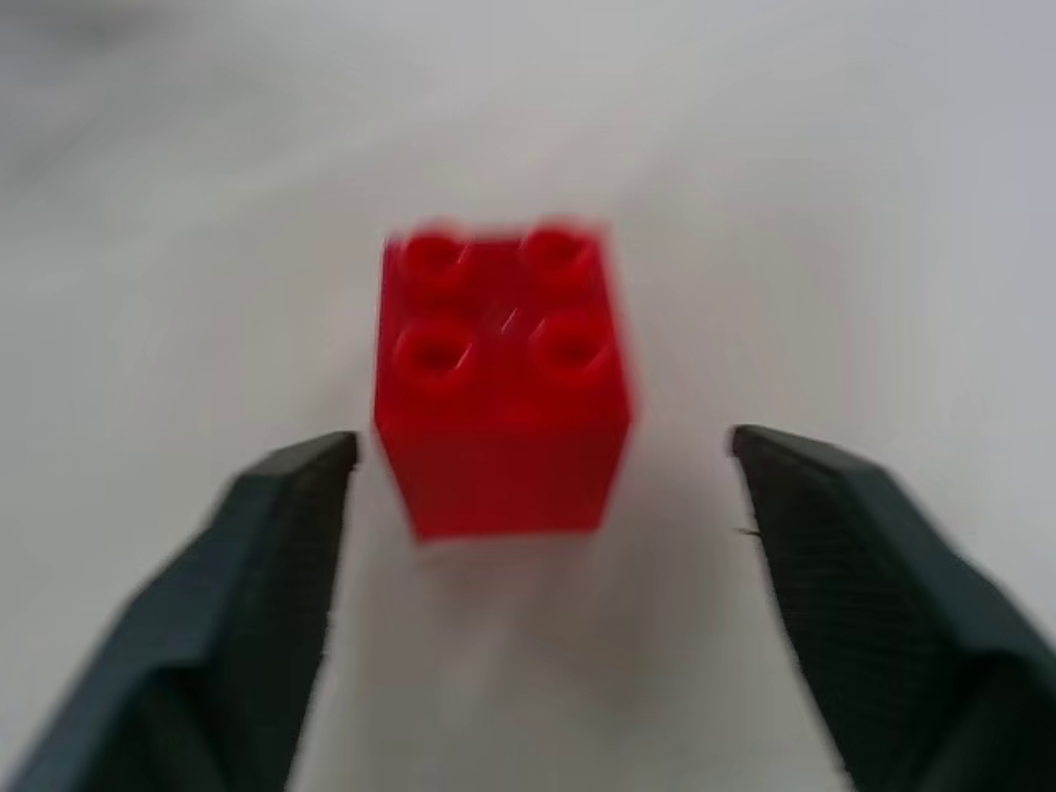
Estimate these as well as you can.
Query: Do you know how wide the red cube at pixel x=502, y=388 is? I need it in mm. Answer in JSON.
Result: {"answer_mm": 35}
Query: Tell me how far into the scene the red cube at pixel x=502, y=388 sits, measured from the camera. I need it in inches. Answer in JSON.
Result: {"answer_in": 3.7}
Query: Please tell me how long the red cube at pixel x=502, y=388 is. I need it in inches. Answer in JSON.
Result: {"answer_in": 2.0}
